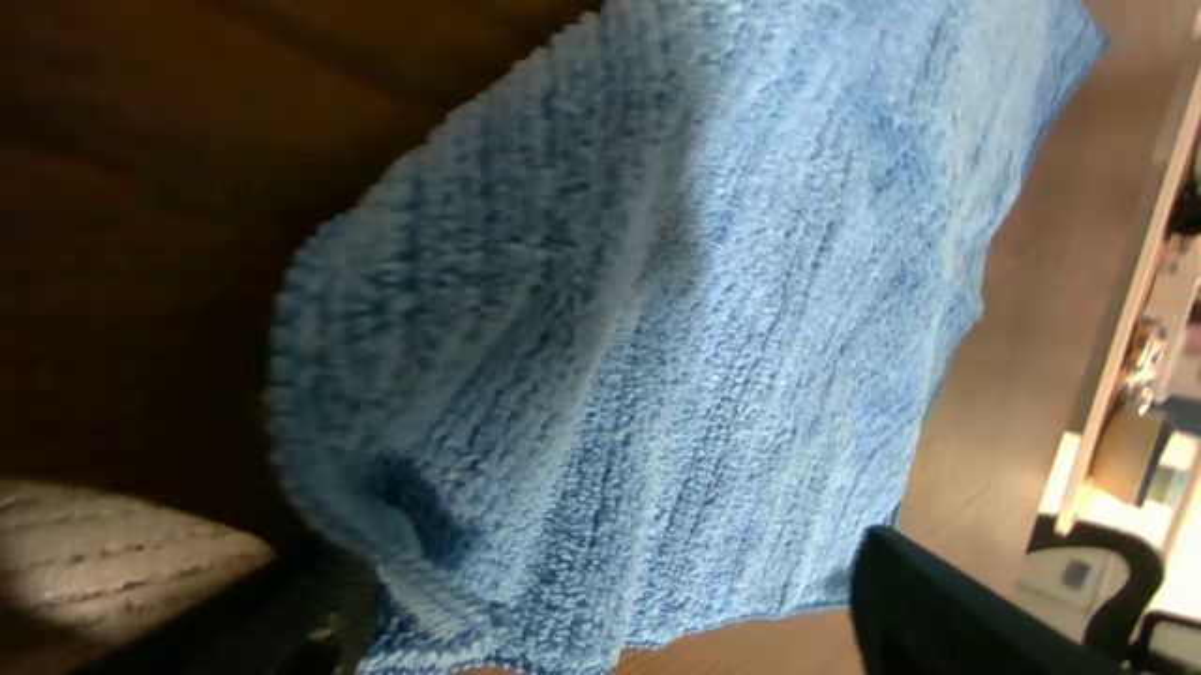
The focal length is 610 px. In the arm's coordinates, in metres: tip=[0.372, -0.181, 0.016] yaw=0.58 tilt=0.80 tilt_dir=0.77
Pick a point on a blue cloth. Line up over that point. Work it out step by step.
Blue cloth: at (627, 315)
Where the gripper would land: (512, 496)
Offset right in the image: about 0.030 m
Offset up in the image: about 0.028 m
Image right, in the arm's axes = (cos(yaw), sin(yaw)) = (cos(0.58), sin(0.58)) = (0.836, 0.548)
Image up, in the arm's axes = (-sin(yaw), cos(yaw)) = (-0.548, 0.836)
Move = offset right * image right + offset up * image up = 0.030 * (0.836, 0.548) + 0.028 * (-0.548, 0.836) = (0.010, 0.040) m
New position = tip + move = (0.372, -0.181) + (0.010, 0.040) = (0.382, -0.141) m
Distance to move = sqrt(0.010^2 + 0.040^2) = 0.041 m
Lined up before the move (within 0.02 m)? 0.041 >= 0.02, so no
